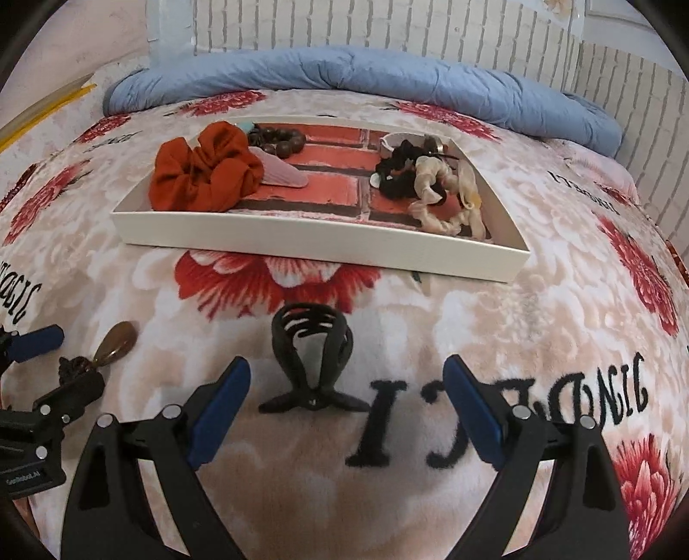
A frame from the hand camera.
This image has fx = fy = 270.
If you measured straight from the surface at [323, 184] to the surface at [158, 230] with a ruler, what would you get in millimetres?
Answer:
Roughly 152 mm.
Please verify whether the lens is less than 300 mm from the surface at [158, 230]. Write 1 for yes and 0 for no.
Answer:
1
Q: distance between the surface at [311, 182] and the surface at [206, 409] in millimetres?
Answer:
Roughly 216 mm.
Is the surface at [215, 163] nearer than 100 mm to the camera or not? Write 1 for yes and 0 for no.
Answer:
0
For this image, determine the depth of the surface at [311, 182]. I need it in millimetres.
Answer:
Roughly 238 mm.
